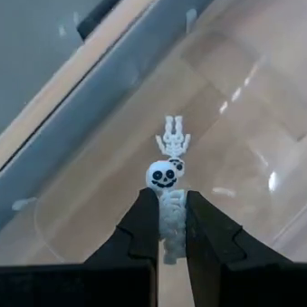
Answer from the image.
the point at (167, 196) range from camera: 10.1 centimetres
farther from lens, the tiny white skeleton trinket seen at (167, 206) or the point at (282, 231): The point at (282, 231)
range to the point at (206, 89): 17.9 centimetres
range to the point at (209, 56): 17.9 centimetres
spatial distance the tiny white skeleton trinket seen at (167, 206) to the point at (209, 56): 11.5 centimetres
